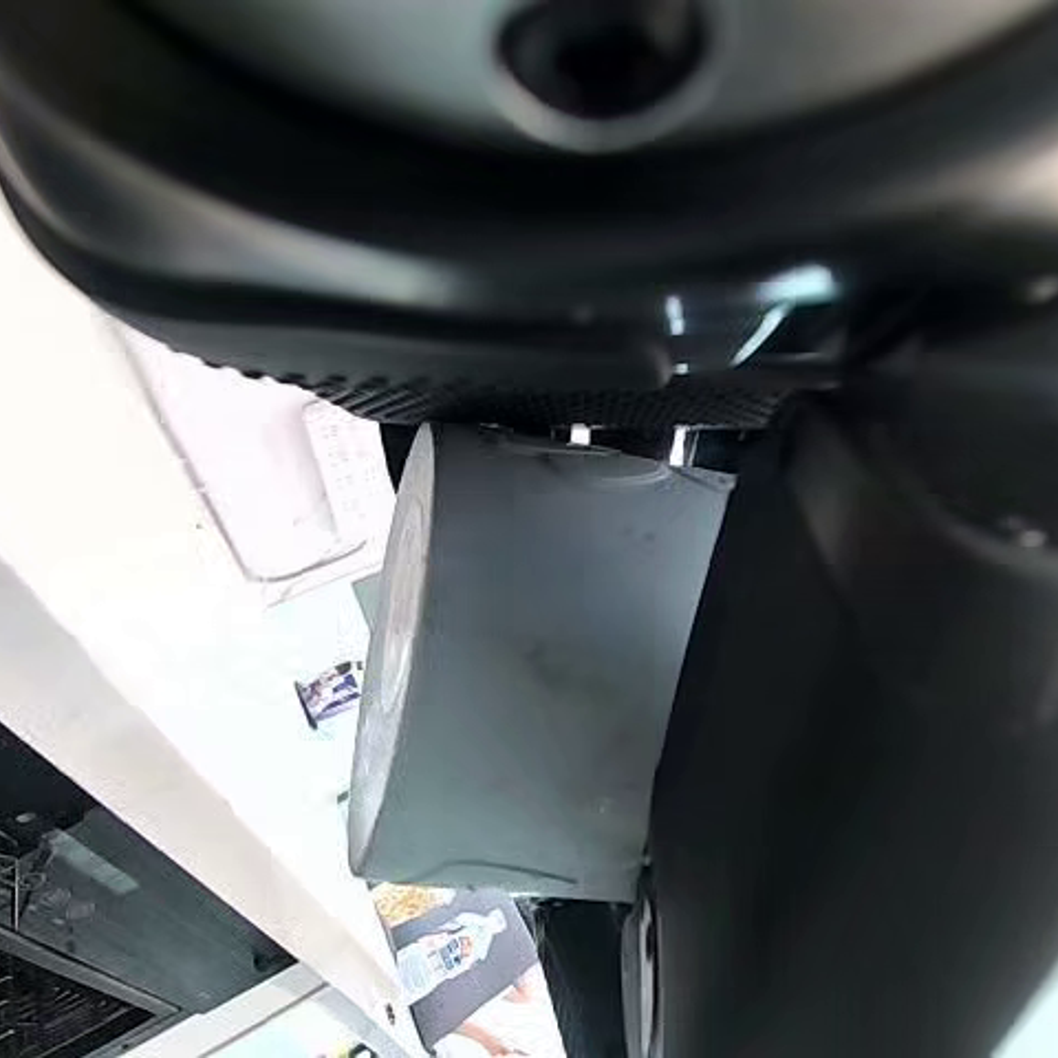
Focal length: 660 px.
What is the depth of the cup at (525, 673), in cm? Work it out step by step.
Physical span ≈ 5.8 cm
Edge pixels: (479, 887), (575, 444)
Span in pixels = √((575 - 479)² + (887 - 444)²) = 453 px
Depth = focal length × physical span / span in pixels = 660 × 5.8 / 453 = 8.5 cm
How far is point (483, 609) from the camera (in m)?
0.078
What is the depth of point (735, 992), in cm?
5.9
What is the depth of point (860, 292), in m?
0.047
